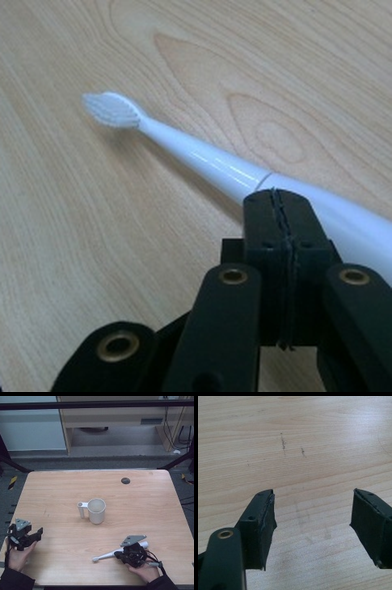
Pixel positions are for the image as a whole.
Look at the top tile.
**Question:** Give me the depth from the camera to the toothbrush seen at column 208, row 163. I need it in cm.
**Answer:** Maybe 13.5 centimeters.

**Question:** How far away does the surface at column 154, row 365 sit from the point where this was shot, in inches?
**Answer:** 2.2 inches or so.

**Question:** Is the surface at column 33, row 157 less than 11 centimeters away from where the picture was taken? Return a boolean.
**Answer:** false

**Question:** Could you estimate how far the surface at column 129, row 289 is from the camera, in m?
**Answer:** 0.131 meters or so.

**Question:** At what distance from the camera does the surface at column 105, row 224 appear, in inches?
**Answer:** 5.7 inches from the camera.

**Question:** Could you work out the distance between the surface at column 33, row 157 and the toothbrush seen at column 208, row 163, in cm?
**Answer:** Straight line: 8.3 centimeters.

